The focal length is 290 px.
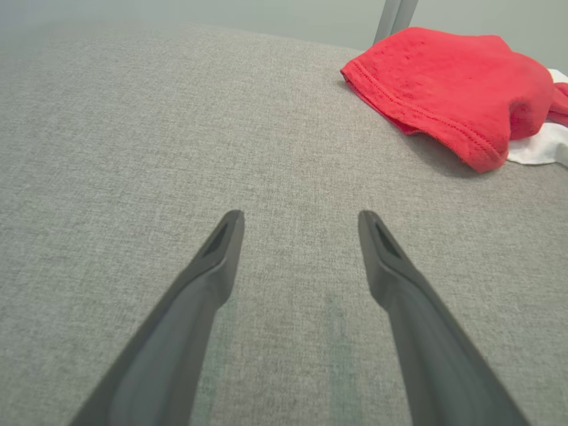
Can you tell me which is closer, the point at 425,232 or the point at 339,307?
the point at 339,307

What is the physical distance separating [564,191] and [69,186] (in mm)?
322

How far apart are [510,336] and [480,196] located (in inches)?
3.47

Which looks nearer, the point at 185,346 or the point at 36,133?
the point at 185,346

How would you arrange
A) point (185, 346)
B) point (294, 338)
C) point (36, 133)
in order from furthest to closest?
point (36, 133)
point (294, 338)
point (185, 346)

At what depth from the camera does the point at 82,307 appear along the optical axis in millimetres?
124

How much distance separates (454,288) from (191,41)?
0.326 metres

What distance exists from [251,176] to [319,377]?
0.363 ft

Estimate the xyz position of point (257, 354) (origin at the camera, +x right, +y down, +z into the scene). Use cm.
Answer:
(-1.1, 5.8, 12.1)

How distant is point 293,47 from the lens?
0.319m

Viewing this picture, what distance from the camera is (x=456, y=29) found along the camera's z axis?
60.0 centimetres

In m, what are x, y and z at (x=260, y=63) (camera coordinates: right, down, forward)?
(-0.023, -0.145, 0.275)

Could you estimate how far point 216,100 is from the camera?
0.220 meters

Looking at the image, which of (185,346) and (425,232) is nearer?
(185,346)

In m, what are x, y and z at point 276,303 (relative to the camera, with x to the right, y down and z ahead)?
(-0.004, 0.041, 0.133)

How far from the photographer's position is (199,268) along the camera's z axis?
0.079 m

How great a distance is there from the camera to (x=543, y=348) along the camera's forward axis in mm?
131

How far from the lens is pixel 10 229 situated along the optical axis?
0.139 m

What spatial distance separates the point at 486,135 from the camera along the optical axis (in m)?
0.178

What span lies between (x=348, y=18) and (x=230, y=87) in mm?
521

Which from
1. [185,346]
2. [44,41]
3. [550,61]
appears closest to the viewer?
[185,346]

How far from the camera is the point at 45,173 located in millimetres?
162

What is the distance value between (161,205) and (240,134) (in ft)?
0.245
